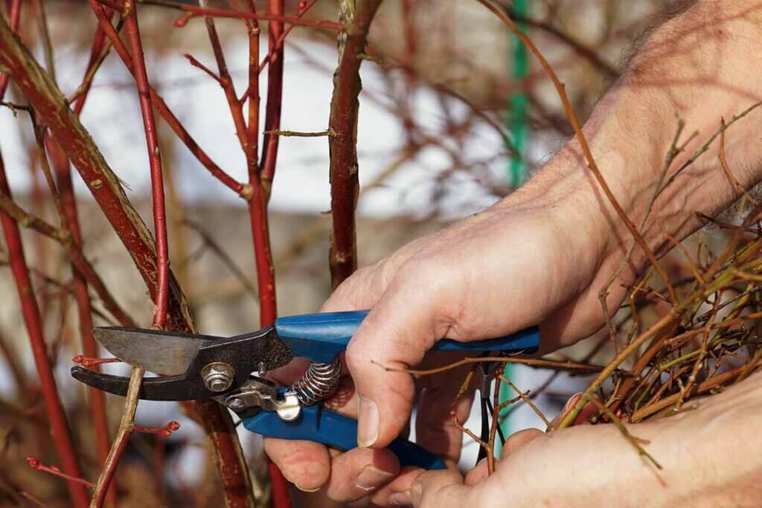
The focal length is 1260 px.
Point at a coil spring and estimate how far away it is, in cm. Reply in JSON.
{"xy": [318, 382], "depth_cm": 55.9}
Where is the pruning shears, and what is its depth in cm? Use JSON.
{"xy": [262, 356], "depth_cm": 54.8}
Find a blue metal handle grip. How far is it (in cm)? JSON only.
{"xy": [344, 326], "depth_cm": 53.2}
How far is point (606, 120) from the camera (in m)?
0.572
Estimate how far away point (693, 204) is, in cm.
57.6
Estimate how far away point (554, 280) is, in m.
0.529
